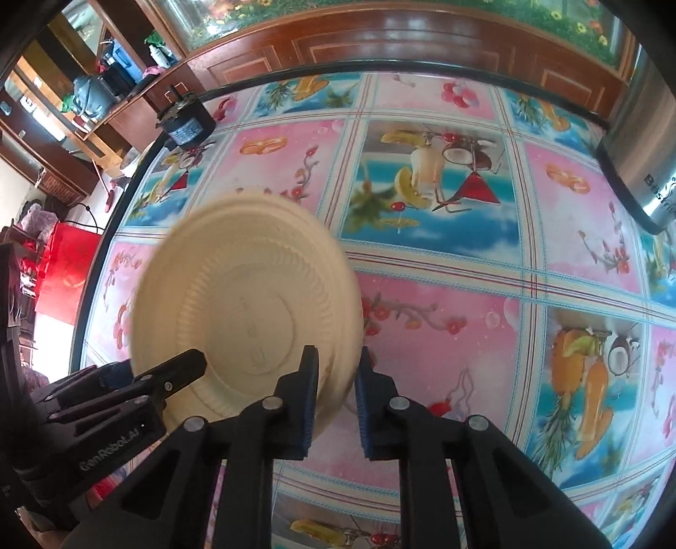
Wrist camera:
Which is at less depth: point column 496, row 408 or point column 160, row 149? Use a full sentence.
Of point column 496, row 408 and point column 160, row 149, the lower depth value goes to point column 496, row 408.

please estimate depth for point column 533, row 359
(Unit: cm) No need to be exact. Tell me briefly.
The depth of point column 533, row 359 is 12 cm.

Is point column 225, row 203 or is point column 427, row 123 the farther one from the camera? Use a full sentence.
Comparing how far point column 225, row 203 and point column 427, row 123 are from the camera, the farther is point column 427, row 123.

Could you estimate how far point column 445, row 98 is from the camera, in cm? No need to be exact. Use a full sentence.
The range from the camera to point column 445, row 98 is 19 cm.

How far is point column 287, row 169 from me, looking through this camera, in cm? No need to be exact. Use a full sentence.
Looking through the camera, point column 287, row 169 is about 20 cm away.

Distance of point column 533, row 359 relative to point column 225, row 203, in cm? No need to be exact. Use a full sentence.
A string stretched from point column 225, row 203 to point column 533, row 359 would measure 20 cm.

